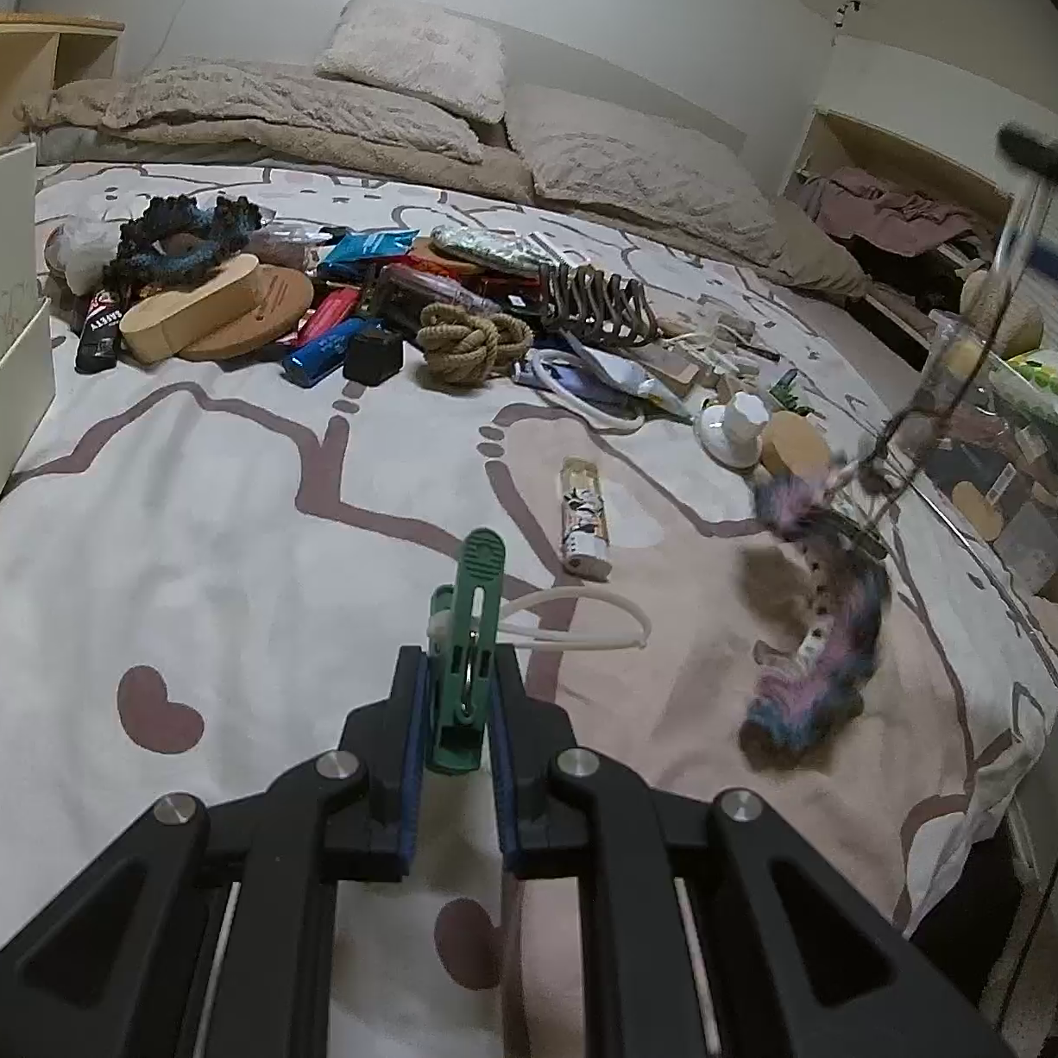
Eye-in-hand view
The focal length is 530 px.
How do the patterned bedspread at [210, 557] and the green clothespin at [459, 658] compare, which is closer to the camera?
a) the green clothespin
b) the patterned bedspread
a
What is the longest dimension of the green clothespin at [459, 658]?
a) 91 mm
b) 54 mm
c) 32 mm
b
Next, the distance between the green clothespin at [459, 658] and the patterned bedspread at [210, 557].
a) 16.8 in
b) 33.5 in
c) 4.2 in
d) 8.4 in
c
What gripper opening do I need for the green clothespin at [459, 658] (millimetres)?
14 mm.
